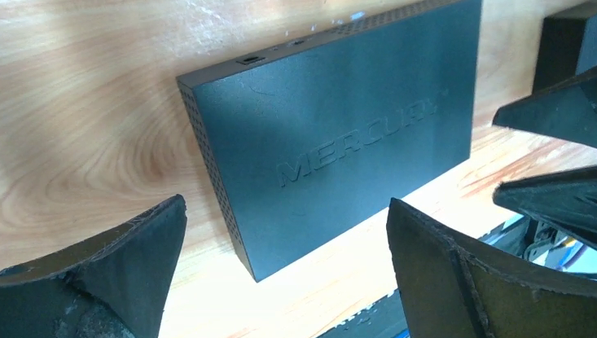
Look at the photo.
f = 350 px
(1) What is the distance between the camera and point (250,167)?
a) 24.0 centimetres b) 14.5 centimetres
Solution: b
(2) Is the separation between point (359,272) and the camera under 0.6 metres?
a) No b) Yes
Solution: b
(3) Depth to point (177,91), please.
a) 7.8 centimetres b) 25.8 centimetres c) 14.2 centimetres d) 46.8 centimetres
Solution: c
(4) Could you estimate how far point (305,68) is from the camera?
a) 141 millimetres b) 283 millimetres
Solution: a
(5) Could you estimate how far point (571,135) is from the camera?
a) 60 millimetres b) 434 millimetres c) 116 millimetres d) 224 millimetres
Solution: d
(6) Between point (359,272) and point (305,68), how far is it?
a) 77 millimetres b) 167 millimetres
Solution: b
